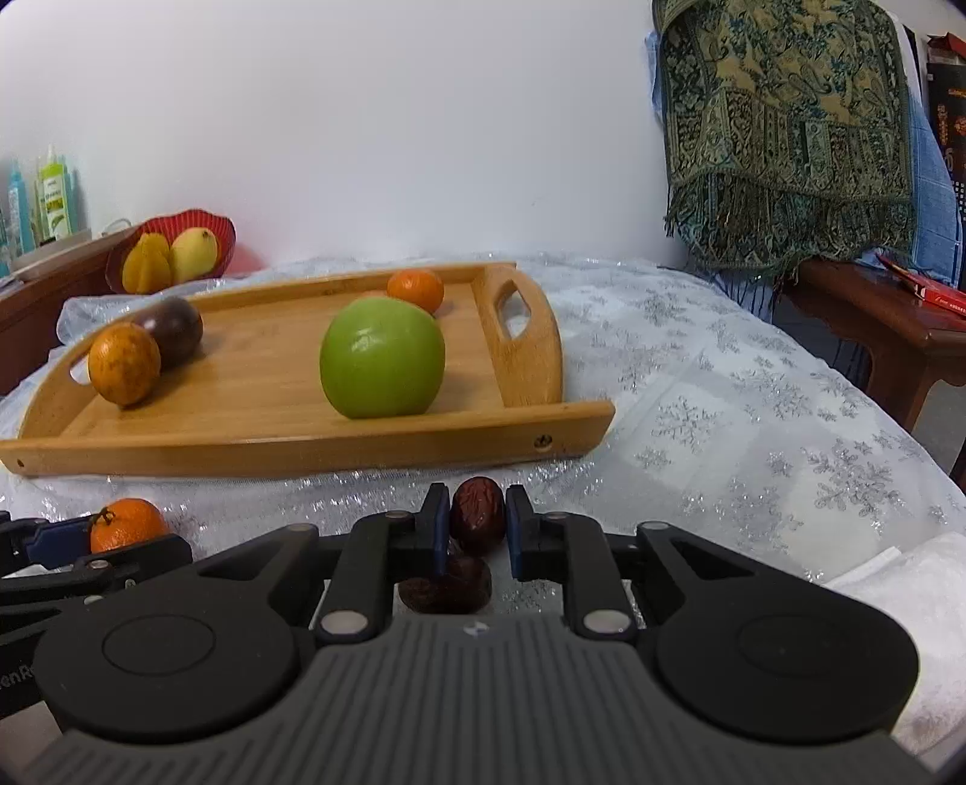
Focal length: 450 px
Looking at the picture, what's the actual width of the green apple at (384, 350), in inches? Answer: around 2.2 inches
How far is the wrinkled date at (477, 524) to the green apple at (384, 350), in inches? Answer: around 3.4 inches
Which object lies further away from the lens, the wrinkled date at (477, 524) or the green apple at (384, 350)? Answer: the green apple
